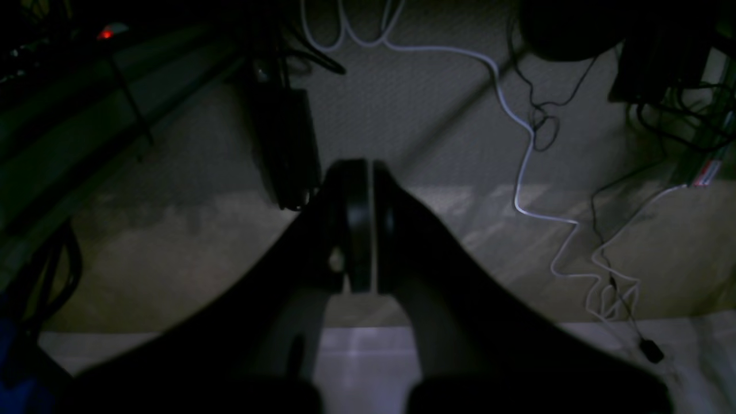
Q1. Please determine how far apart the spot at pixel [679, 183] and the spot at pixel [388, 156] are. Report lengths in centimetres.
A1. 70.8 cm

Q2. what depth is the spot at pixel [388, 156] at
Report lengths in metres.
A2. 0.650 m

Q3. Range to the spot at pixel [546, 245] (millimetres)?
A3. 839 mm

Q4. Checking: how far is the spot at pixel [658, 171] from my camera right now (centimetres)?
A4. 71.6 cm

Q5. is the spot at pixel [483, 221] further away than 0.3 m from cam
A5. yes

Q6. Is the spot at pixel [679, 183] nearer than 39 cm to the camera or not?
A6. no

